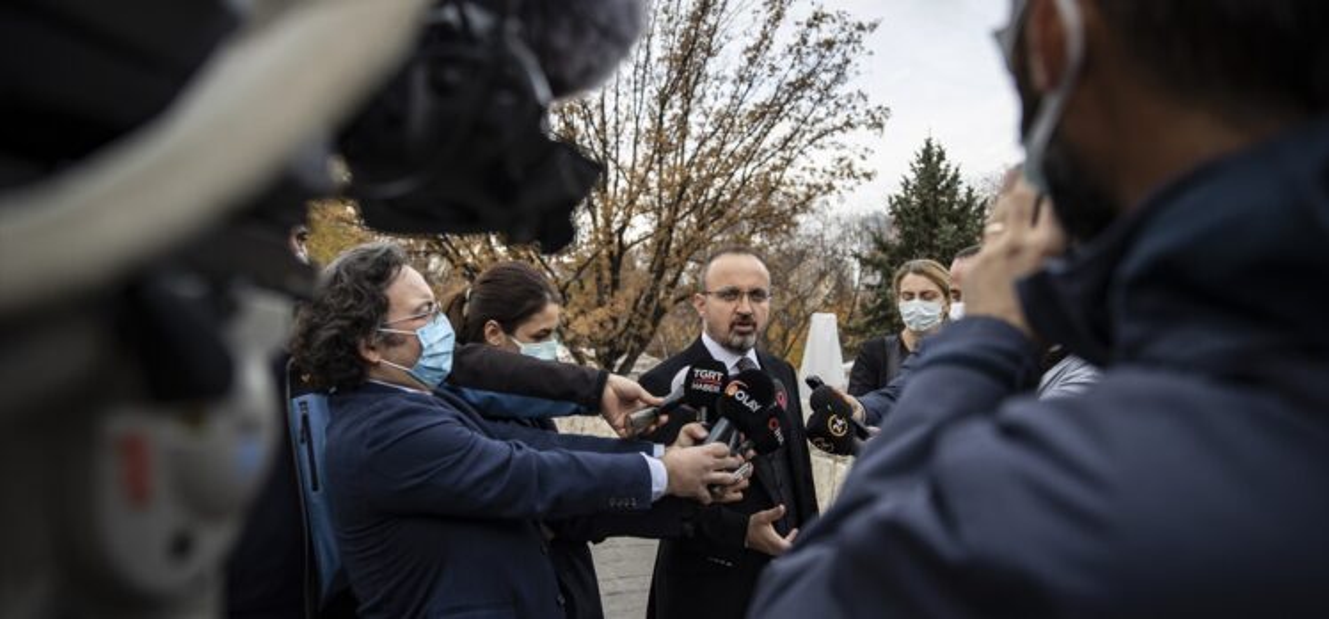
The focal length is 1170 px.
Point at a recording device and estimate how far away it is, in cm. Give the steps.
Position in the image: (686, 393)
Edges: (629, 427), (724, 370)
Size in the image = √((724 - 629)² + (427 - 370)²) = 111 px
Actual size ≈ 21.4 cm
Depth = focal length × actual size / size in the image = 1170 × 21.4 / 111 = 225.6 cm
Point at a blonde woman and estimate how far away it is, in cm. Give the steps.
Position in the image: (917, 319)
Edges: (860, 393), (940, 265)
Size in the image = √((940 - 860)² + (393 - 265)²) = 151 px
Actual size ≈ 46.6 cm
Depth = focal length × actual size / size in the image = 1170 × 46.6 / 151 = 361.1 cm
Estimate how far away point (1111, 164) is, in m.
1.164
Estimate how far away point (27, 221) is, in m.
0.938
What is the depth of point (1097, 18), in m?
1.140
